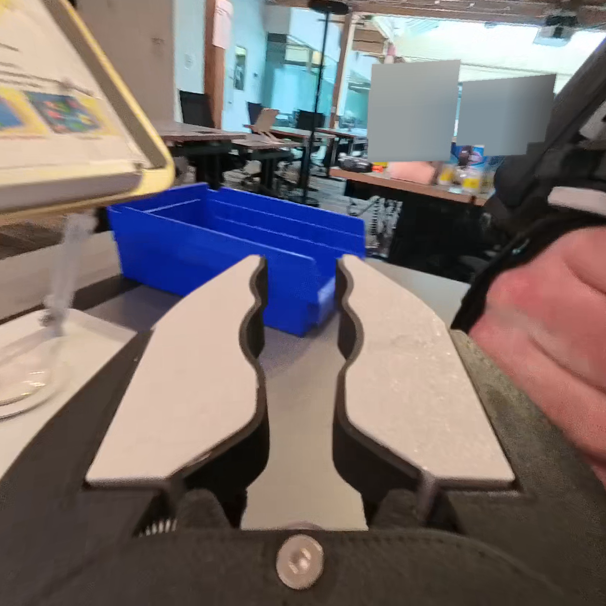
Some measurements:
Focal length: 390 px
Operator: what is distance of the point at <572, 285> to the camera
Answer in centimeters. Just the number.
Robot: 12.8
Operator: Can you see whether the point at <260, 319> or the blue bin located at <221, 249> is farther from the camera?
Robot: blue bin located at <221, 249>
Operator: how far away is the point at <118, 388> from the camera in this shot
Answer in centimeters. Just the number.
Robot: 7.8
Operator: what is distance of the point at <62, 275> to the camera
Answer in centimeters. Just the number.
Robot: 34.6
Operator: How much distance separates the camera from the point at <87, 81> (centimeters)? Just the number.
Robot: 32.5
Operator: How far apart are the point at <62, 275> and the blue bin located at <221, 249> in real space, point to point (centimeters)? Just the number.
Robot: 15.3
